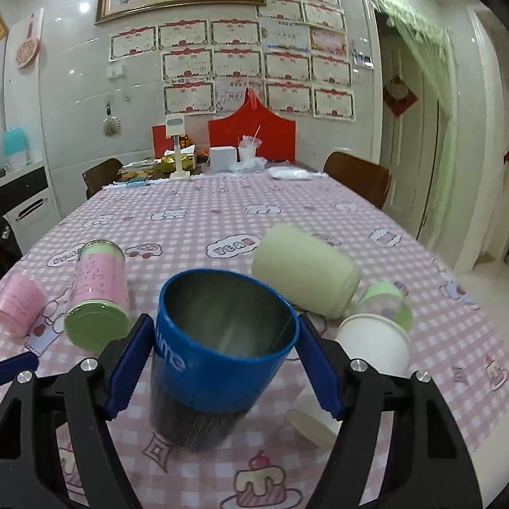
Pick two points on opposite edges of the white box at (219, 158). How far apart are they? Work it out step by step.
Physical size ≈ 10.7 cm
Endpoints: (209, 159), (237, 158)
Apparent size = √((237 - 209)² + (159 - 158)²) = 28 px
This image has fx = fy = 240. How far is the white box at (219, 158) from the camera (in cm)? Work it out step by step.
Distance from the camera = focal length × physical size / apparent size = 240 × 10.7 / 28 = 91.7 cm
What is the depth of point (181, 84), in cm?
102.3
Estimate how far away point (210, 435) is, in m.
0.12
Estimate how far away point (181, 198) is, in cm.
60.9
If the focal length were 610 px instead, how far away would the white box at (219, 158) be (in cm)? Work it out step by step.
Distance from the camera = focal length × physical size / apparent size = 610 × 10.7 / 28 = 233.1 cm
